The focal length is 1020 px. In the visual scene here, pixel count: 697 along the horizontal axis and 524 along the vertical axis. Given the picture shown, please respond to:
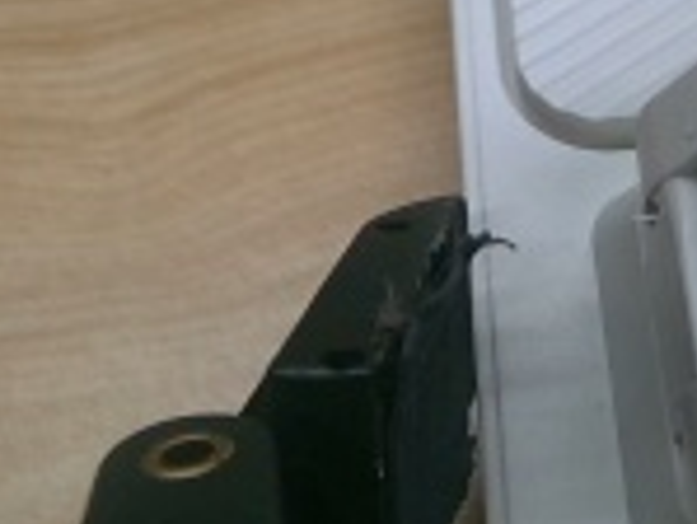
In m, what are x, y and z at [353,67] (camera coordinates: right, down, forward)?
(0.001, -0.028, 0.151)

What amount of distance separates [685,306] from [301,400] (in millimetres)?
34

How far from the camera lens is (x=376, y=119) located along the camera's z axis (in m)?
0.146

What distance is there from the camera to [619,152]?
0.393ft

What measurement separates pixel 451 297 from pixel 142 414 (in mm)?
55

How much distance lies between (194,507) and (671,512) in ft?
0.148

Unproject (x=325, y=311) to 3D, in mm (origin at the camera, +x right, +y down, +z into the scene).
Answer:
(-1, 4, 84)

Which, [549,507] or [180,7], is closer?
[549,507]

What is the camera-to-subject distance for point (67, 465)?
13.2 centimetres

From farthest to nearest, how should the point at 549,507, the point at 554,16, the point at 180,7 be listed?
the point at 180,7 > the point at 554,16 > the point at 549,507

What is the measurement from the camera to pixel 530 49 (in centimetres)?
12.6

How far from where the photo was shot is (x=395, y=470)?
0.077 meters

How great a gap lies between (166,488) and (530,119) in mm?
73

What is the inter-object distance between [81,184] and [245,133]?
0.074 feet

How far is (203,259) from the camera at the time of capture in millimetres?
141

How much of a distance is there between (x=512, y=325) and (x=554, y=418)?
0.012 m

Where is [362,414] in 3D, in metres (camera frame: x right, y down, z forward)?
(0.001, 0.011, 0.075)

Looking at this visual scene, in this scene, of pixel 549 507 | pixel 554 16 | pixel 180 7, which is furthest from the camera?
pixel 180 7

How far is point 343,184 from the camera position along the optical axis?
142 mm

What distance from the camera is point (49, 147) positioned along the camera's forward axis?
0.505 ft

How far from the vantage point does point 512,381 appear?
0.104 metres

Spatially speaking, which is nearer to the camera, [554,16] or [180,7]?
[554,16]
